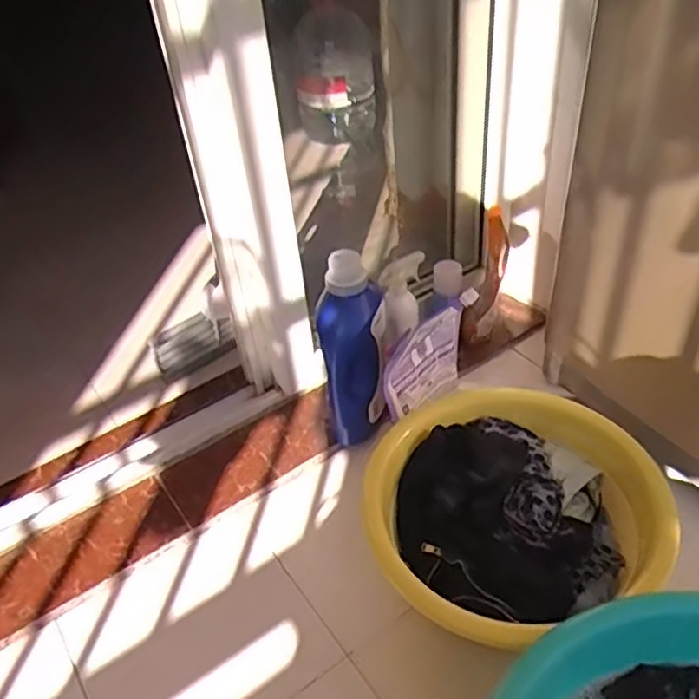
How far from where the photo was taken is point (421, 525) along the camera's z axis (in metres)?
0.91

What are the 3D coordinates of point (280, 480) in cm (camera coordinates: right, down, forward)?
(-11.2, 21.2, 109.7)

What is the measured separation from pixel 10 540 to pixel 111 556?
0.524ft

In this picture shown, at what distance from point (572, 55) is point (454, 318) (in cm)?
44.0

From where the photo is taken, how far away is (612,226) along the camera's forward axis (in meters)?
0.91

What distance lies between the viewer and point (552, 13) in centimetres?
100.4

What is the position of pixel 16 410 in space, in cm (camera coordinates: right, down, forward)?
(-64.1, 11.8, 130.0)

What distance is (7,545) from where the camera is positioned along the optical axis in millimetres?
1016

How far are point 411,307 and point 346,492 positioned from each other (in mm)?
330

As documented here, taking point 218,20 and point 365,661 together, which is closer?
point 218,20

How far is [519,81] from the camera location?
1.08 m

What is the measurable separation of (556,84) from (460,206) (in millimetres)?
270

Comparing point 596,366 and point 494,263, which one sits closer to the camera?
point 596,366

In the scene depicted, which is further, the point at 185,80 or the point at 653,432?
the point at 653,432

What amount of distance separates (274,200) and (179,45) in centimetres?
23.1

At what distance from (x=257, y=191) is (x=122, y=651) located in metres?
0.65

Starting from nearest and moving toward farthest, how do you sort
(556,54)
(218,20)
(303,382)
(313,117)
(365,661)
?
(218,20)
(365,661)
(556,54)
(303,382)
(313,117)

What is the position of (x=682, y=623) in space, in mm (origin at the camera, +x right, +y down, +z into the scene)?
(345, 284, 700)

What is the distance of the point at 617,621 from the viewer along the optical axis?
2.256 ft

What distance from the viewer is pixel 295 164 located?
5.841 feet

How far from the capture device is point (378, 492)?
905mm

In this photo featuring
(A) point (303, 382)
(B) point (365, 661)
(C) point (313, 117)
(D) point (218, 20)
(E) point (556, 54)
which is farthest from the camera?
(C) point (313, 117)

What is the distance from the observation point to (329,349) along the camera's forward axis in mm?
1004
